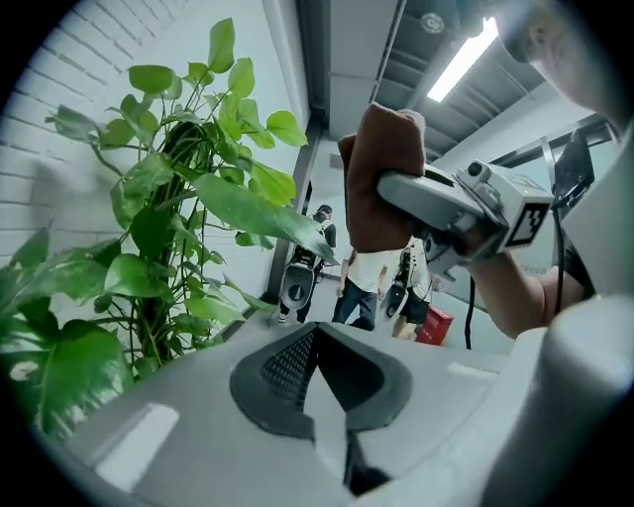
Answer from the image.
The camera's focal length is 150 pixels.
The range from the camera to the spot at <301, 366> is 8 cm.
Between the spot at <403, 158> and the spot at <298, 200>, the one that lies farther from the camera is the spot at <298, 200>.
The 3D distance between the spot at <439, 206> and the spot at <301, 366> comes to 16 cm.
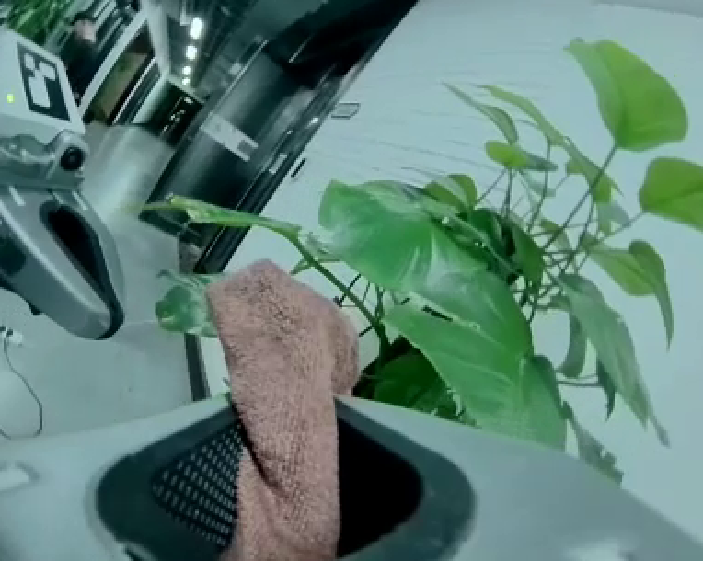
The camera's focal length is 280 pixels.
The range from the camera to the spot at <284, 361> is 8 cm.
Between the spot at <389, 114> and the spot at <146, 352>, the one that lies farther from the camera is the spot at <146, 352>.
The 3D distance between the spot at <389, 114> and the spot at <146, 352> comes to 204 cm.
